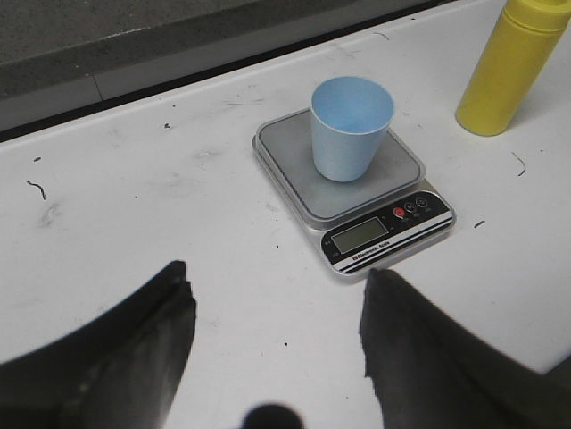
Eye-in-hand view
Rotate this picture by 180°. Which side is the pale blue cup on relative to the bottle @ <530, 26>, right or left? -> right
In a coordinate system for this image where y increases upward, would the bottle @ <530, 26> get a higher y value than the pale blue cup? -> yes
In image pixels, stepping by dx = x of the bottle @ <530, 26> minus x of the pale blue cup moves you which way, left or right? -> right
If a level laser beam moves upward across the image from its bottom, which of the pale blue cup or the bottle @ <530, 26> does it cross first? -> the pale blue cup
